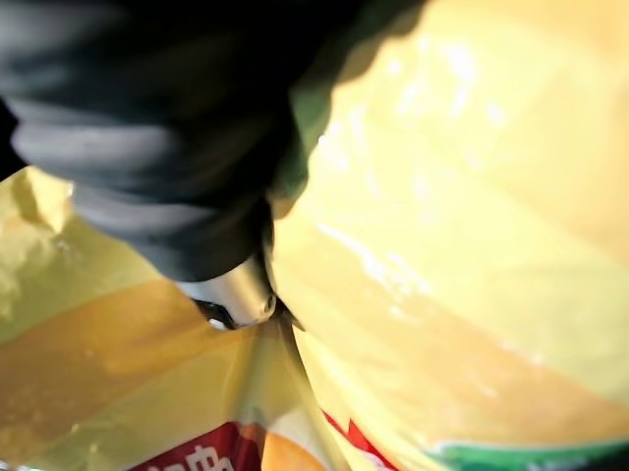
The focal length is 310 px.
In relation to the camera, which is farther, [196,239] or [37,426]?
[37,426]

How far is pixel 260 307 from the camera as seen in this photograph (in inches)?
3.27

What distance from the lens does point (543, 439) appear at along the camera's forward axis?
0.157 feet

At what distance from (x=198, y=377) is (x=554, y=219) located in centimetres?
10.6

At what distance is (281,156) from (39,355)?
0.105 m

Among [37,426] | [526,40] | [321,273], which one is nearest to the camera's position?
[526,40]

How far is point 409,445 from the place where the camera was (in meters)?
0.066

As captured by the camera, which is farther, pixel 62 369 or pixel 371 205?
pixel 62 369

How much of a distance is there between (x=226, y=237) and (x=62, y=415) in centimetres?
9.3

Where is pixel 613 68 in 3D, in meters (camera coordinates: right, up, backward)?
(0.033, 0.019, -0.031)

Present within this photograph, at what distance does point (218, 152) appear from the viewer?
0.055 m

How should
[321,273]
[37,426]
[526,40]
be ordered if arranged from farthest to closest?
[37,426], [321,273], [526,40]

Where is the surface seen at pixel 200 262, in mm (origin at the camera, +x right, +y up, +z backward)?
(-23, -3, -73)

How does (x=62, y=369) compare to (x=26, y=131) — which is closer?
(x=26, y=131)

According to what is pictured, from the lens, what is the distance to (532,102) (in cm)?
3.6

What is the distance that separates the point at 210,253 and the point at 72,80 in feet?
0.130

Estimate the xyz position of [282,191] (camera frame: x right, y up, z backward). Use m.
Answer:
(-0.004, 0.012, -0.064)

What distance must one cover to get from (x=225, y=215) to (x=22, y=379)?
0.096m

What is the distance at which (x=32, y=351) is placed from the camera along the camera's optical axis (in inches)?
4.01

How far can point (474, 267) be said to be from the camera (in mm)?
44

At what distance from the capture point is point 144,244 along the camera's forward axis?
0.226 ft

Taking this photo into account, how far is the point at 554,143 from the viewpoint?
1.41 inches
